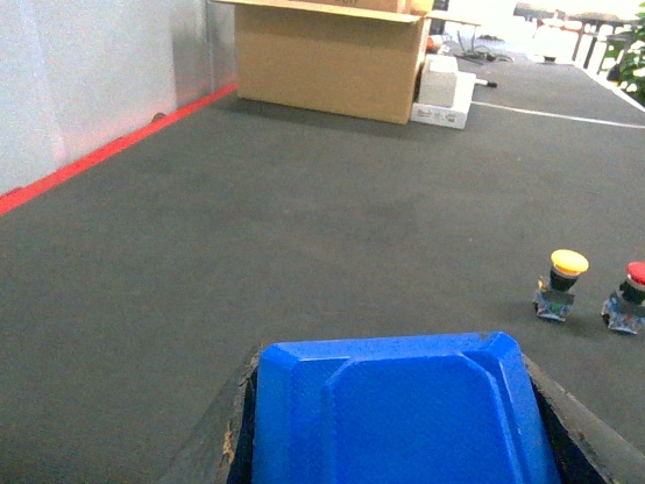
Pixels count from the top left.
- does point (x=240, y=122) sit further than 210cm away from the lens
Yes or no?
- No.
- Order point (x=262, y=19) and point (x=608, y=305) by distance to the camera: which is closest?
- Point (x=608, y=305).
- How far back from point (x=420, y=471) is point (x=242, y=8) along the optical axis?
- ~107.1cm.
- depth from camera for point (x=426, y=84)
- ~116.9cm.
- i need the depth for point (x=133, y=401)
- ~41.3cm.
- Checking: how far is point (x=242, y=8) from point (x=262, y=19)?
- ~5.3cm.
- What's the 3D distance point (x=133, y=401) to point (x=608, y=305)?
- ~51.9cm.
